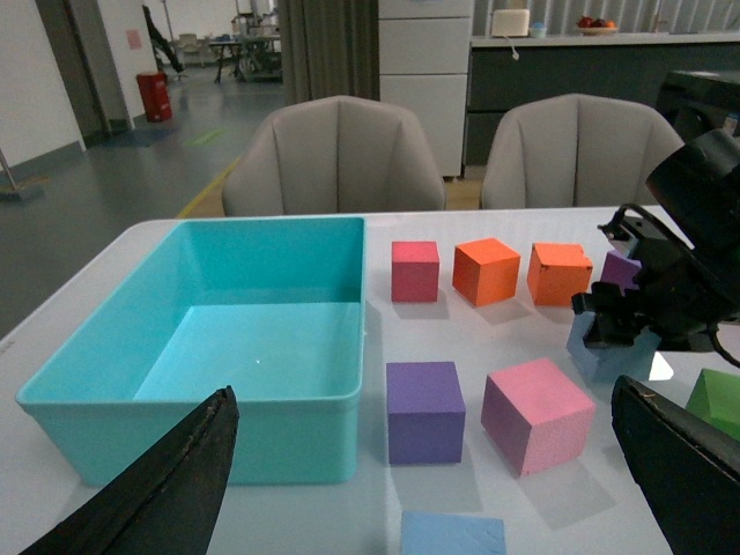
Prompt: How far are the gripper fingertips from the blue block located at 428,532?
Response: 20.8 cm

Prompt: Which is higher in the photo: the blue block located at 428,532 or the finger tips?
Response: the finger tips

